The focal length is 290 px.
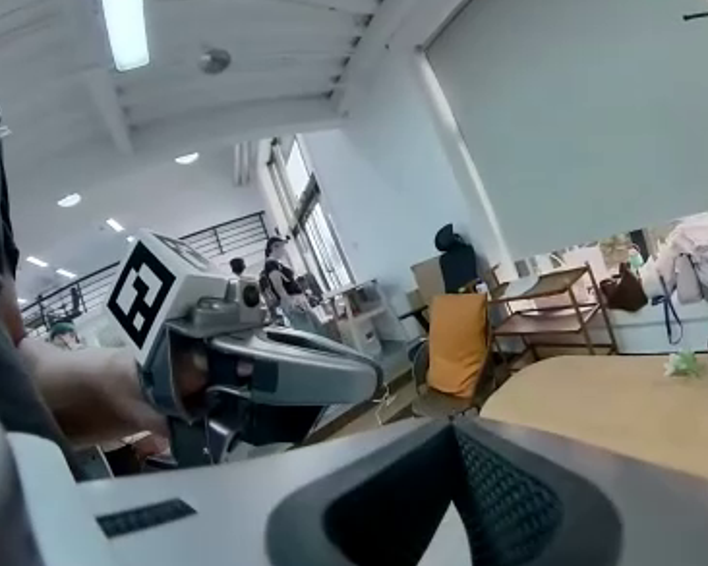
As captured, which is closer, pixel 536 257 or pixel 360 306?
pixel 536 257

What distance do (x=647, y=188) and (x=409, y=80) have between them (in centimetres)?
173.8

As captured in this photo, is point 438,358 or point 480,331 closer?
point 480,331

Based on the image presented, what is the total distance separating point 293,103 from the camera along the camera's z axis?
8.565 feet

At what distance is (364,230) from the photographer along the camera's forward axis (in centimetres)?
322.9

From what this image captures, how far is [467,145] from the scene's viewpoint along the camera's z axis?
1854 mm

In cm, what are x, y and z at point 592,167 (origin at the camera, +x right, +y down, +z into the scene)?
(120.4, -63.6, 111.6)

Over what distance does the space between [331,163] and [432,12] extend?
2037mm

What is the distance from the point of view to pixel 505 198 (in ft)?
5.639

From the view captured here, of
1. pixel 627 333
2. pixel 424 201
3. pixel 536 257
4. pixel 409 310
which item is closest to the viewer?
pixel 627 333

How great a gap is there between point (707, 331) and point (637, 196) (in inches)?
30.00

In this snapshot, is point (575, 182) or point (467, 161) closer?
point (575, 182)

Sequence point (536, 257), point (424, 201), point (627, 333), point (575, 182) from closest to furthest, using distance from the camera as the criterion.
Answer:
point (627, 333) → point (575, 182) → point (536, 257) → point (424, 201)

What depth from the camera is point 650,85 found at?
0.692m

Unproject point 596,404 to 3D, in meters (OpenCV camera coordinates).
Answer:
(0.654, 0.365, 0.596)

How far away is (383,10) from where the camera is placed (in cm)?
167.6

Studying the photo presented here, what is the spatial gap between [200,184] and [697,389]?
8137 mm

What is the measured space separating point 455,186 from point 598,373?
150.0 centimetres

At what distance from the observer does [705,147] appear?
0.569 metres

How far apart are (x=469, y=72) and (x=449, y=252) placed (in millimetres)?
1277

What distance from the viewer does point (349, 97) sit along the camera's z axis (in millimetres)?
2559

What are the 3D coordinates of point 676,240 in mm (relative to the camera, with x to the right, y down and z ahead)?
(1379, -194, 760)

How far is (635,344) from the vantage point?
1021 mm
